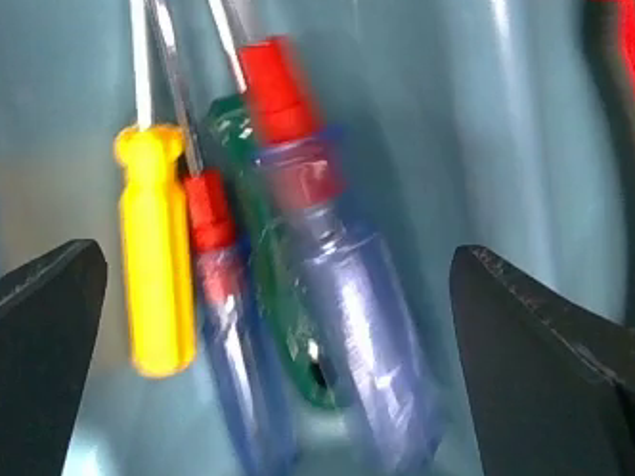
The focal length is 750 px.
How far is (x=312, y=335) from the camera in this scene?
0.688 ft

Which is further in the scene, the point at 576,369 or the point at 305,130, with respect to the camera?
the point at 305,130

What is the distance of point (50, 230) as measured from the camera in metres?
0.205

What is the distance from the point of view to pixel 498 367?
120mm

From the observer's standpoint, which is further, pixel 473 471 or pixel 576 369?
pixel 473 471

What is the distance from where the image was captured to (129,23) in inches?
7.48

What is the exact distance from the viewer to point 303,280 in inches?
7.84

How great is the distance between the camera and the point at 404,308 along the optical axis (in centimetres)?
20.4

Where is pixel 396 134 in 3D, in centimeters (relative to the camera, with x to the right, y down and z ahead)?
(2.1, -2.7, 19.7)

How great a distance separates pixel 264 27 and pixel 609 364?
5.16 inches

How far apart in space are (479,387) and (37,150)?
0.130 metres

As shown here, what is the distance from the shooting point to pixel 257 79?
0.184 metres

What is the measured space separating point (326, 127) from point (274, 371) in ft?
0.255

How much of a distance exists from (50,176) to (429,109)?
10.3cm

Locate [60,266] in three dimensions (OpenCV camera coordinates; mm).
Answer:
(-44, 5, 127)

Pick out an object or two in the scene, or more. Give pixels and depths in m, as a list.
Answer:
- yellow handle (153,249): 0.201 m
- green handle (295,337): 0.212 m

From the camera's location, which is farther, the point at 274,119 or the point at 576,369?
the point at 274,119

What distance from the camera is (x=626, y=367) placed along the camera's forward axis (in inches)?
3.34
